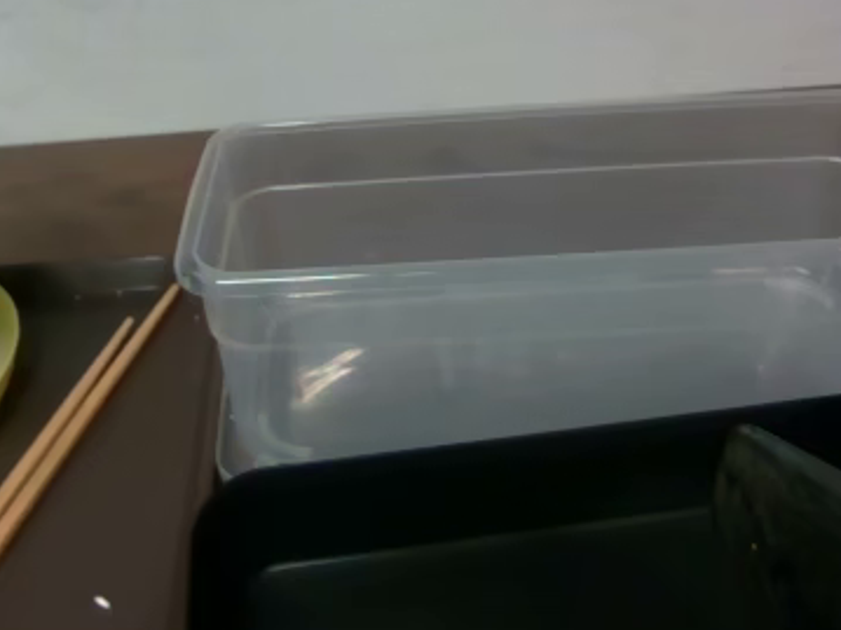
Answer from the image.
**Question:** Approaching the black tray seen at (532, 539): gripper up or down in frame?
**Answer:** Down.

**Question:** Would translating the gripper in the image's +x direction increase its horizontal distance from the black tray seen at (532, 539)? True or false?
**Answer:** False.

